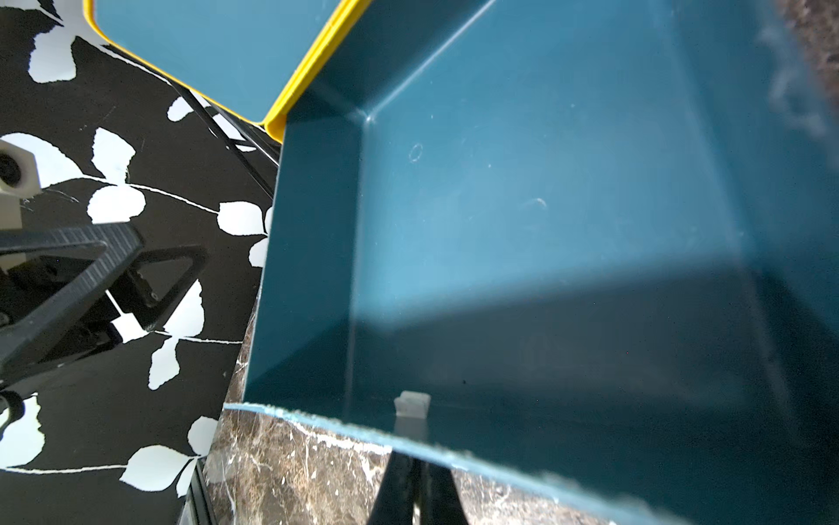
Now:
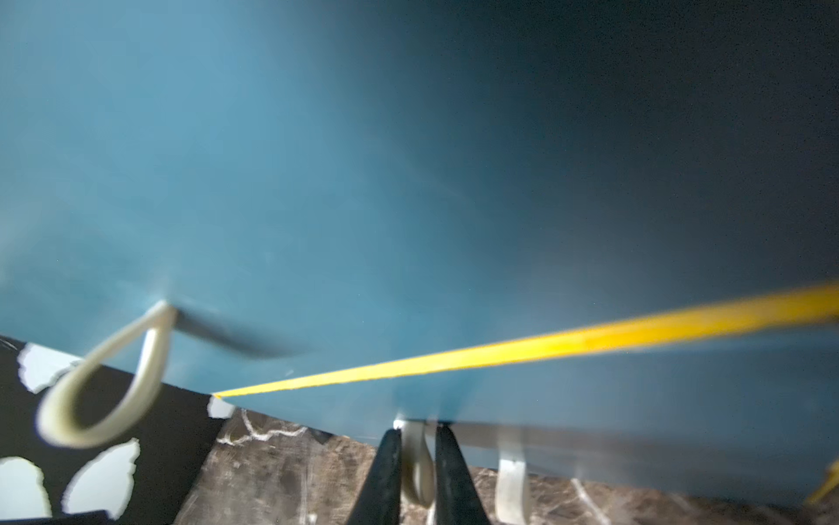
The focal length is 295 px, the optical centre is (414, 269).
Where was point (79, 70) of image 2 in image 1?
out of view
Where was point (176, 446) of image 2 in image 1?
[232, 283]
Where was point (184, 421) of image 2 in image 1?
[233, 265]
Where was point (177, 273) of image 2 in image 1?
out of view
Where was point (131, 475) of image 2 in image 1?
[204, 302]
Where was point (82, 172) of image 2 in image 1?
out of view
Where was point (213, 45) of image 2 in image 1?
out of view
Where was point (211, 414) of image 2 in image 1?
[254, 260]
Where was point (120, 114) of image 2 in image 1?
out of view
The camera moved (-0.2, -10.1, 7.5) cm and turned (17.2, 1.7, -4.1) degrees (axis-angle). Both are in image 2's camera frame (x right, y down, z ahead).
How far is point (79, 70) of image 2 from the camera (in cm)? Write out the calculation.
In image 1: out of view, so can't triangulate
Depth ≈ 3.0 cm
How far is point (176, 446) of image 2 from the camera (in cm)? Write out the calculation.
In image 1: (232, 283)
Lens distortion: small, but non-square pixels can throw off triangulation
Depth ≈ 50.2 cm
